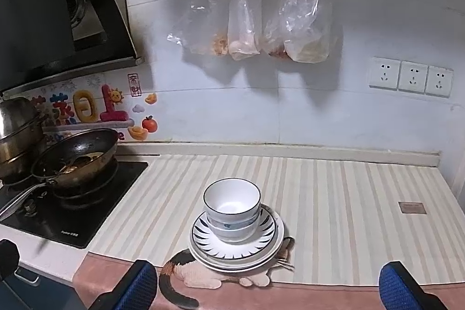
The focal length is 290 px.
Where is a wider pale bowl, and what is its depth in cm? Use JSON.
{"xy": [231, 200], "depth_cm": 61.7}
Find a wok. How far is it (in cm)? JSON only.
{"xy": [66, 164], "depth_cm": 80.9}
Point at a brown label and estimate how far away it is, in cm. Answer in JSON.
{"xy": [406, 206], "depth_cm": 73.5}
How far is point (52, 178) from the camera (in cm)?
62.4
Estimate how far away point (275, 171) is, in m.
0.88
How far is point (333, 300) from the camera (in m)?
0.52
